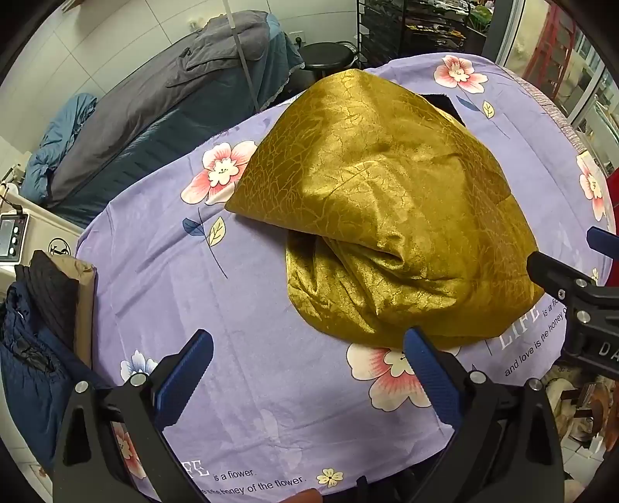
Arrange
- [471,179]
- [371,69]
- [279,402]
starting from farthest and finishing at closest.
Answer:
[371,69], [279,402], [471,179]

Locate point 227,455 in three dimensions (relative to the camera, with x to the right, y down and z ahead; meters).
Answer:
(-0.119, 0.284, 0.243)

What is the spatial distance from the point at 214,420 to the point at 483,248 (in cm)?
37.4

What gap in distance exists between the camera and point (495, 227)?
154 mm

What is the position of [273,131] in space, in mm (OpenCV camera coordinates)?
(-36, -131, 215)

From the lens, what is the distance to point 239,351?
0.954ft

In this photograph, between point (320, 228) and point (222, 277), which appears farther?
point (222, 277)

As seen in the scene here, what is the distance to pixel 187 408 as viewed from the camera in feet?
0.90

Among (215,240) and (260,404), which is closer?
(260,404)

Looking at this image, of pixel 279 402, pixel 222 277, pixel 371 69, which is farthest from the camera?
pixel 371 69

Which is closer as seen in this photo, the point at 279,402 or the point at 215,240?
the point at 279,402

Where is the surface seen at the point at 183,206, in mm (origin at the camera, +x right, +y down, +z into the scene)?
(-231, -100, 386)

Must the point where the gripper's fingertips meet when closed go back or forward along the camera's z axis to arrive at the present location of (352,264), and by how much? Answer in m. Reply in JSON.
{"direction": "forward", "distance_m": 0.061}

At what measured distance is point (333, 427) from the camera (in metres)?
0.24

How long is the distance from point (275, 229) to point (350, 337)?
0.585 ft

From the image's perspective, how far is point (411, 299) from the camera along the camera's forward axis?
16.2 cm

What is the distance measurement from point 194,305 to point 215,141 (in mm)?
334

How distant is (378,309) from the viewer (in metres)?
0.18

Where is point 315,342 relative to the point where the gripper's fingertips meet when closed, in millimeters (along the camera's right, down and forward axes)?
(9, 67, 152)

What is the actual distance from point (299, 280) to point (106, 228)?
0.52 meters

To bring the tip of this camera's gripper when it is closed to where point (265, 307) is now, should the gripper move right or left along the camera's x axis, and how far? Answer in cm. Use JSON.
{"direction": "left", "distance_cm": 5.6}

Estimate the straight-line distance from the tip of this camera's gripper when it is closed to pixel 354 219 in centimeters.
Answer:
7.8

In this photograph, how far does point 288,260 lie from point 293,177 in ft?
0.40

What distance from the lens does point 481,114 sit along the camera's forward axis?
1.102 feet

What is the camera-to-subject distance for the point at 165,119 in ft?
2.29

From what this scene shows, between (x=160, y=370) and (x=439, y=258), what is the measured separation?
16.7 centimetres

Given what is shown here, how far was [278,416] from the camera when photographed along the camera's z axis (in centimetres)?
25.7
